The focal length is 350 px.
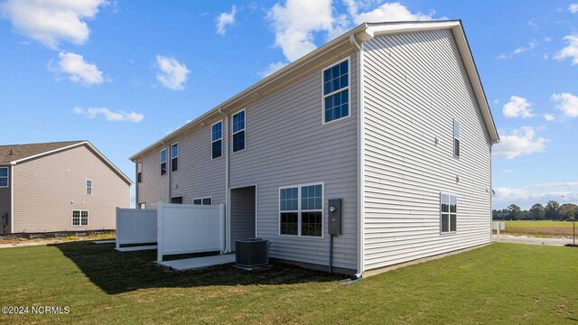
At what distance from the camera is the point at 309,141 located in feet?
30.5

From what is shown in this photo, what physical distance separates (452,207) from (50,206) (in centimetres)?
2640

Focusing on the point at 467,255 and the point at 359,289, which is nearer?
the point at 359,289

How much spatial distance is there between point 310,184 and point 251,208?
4.90 meters

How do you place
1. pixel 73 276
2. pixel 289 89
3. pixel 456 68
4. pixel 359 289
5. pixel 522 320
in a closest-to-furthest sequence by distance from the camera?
1. pixel 522 320
2. pixel 359 289
3. pixel 73 276
4. pixel 289 89
5. pixel 456 68

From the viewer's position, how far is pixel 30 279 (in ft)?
26.9

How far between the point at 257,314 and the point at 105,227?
2842 centimetres

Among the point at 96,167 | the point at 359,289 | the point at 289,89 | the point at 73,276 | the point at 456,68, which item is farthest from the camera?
the point at 96,167

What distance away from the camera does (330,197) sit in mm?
8594

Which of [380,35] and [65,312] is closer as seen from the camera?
[65,312]

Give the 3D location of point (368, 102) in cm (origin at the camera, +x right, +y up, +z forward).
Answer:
(188, 141, 828)

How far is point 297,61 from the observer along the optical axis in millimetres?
9227

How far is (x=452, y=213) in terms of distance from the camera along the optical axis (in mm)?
12250

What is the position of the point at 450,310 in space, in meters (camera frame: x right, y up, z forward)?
(2.54, -2.33, 5.55)

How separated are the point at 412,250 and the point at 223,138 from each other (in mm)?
7623

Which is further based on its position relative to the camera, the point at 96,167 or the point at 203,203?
the point at 96,167

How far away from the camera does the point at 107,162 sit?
1219 inches

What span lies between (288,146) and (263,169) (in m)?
1.40

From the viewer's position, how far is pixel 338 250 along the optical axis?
8250mm

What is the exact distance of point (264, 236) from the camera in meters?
10.7

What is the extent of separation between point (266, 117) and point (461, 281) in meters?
6.79

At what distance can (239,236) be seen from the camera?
13250 mm

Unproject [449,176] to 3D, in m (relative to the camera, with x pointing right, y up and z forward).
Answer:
(5.52, -0.48, 12.14)
